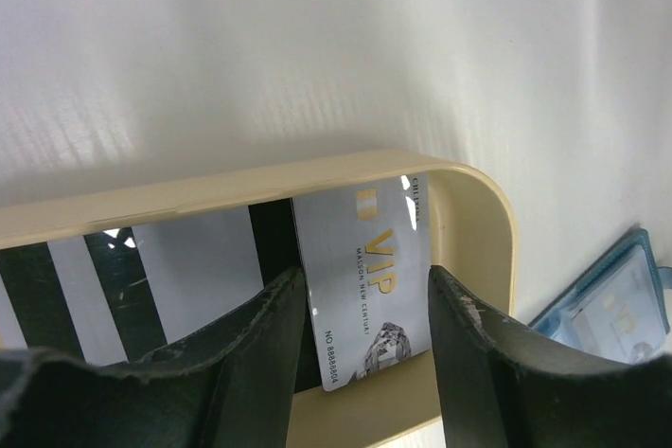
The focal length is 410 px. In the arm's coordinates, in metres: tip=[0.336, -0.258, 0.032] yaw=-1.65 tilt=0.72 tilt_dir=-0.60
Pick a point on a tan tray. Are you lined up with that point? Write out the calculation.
Tan tray: at (360, 415)
Spot straight below the gripper: (354, 263)
Error right in the image ~ -0.004 m
Error up in the image ~ -0.060 m
Image right, in the arm's axes = (cos(yaw), sin(yaw)) = (cos(-1.65), sin(-1.65)) = (-0.079, -0.997)
Image up, in the arm's axes = (-sin(yaw), cos(yaw)) = (0.997, -0.079)
Move = error right * image right + error up * image up = -0.004 * (-0.079, -0.997) + (-0.060) * (0.997, -0.079) = (-0.060, 0.009) m
Target = tip + move = (0.336, -0.258) + (-0.060, 0.009) = (0.276, -0.249) m
Distance to move = sqrt((-0.060)**2 + 0.009**2) = 0.061 m
Lined up (within 0.02 m)? 0.061 >= 0.02, so no
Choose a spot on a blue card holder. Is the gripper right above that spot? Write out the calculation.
Blue card holder: at (605, 319)
Spot straight below the gripper: (354, 263)
Error right in the image ~ 0.159 m
Error up in the image ~ -0.063 m
Image right, in the arm's axes = (cos(yaw), sin(yaw)) = (cos(-1.65), sin(-1.65)) = (-0.079, -0.997)
Image up, in the arm's axes = (-sin(yaw), cos(yaw)) = (0.997, -0.079)
Move = error right * image right + error up * image up = 0.159 * (-0.079, -0.997) + (-0.063) * (0.997, -0.079) = (-0.075, -0.154) m
Target = tip + move = (0.336, -0.258) + (-0.075, -0.154) = (0.261, -0.412) m
Distance to move = sqrt((-0.075)**2 + (-0.154)**2) = 0.171 m
Lined up (within 0.02 m)? 0.171 >= 0.02, so no
